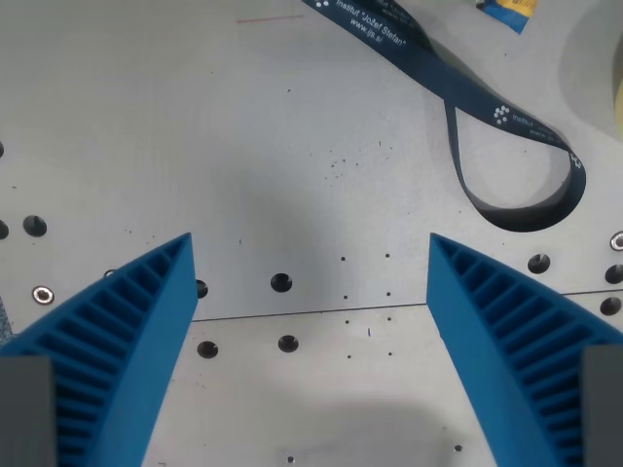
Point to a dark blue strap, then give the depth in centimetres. <458, 107>, 42.4 centimetres
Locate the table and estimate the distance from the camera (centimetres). <243, 126>, 43.3 centimetres
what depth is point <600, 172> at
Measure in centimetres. Approximately 45.4 centimetres.
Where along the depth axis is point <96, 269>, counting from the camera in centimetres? 48.1 centimetres or so.
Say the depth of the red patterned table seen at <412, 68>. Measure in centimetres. The camera can't see the red patterned table from here.
